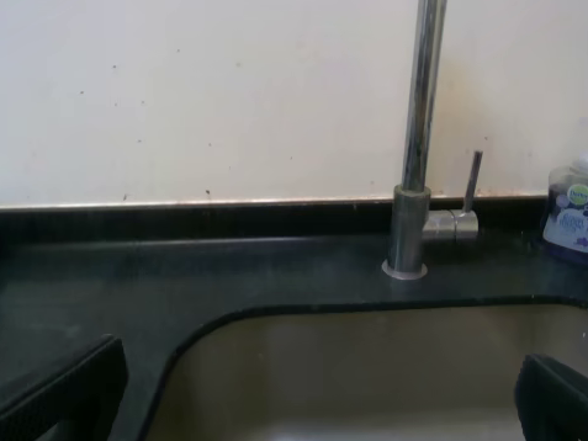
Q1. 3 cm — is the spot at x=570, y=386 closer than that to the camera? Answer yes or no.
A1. no

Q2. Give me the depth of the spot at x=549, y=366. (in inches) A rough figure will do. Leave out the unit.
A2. 3

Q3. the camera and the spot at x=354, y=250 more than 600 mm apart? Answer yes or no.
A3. no

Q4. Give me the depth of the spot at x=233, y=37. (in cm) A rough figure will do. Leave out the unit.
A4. 43

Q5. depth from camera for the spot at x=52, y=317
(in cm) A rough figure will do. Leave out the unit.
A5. 39

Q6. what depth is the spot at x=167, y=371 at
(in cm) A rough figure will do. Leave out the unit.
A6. 32

